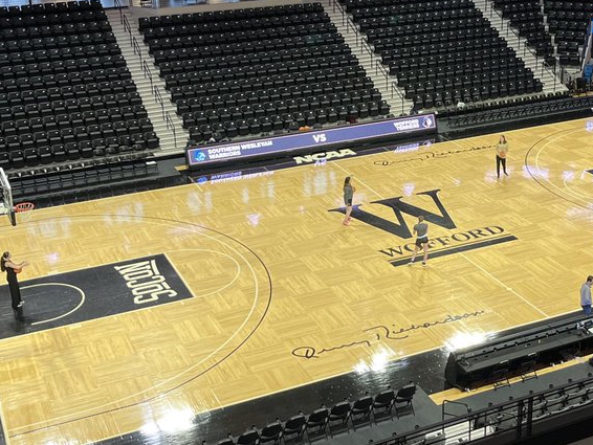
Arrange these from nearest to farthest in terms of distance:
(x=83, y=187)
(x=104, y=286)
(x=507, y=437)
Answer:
(x=507, y=437) → (x=104, y=286) → (x=83, y=187)

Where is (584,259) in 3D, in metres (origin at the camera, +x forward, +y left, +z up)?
(17.55, -5.63, -0.72)

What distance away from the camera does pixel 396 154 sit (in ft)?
80.4

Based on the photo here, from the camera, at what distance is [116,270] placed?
18.4m

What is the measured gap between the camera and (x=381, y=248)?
18560mm

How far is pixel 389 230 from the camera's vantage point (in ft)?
63.7

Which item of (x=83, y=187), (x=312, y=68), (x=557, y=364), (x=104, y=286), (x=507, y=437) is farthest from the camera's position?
(x=312, y=68)

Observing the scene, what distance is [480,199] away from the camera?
20.9 metres

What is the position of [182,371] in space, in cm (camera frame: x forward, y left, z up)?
(1474, 176, -232)

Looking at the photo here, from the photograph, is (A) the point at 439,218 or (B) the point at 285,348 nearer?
(B) the point at 285,348

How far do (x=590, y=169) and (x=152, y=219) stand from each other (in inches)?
426

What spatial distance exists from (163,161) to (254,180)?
8.97 ft

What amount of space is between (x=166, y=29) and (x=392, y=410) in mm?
18453

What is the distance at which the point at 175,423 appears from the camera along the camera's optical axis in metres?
13.4

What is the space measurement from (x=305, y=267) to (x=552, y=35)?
17038 millimetres

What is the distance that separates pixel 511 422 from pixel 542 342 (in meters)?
2.71

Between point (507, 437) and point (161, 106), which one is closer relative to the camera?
point (507, 437)

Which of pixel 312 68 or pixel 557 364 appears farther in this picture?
pixel 312 68

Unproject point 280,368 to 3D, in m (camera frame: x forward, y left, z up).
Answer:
(14.59, 0.24, -2.28)

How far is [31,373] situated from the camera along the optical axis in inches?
594

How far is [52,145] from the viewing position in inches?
942

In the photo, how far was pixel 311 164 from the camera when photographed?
79.1ft

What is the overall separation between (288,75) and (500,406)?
59.8 ft
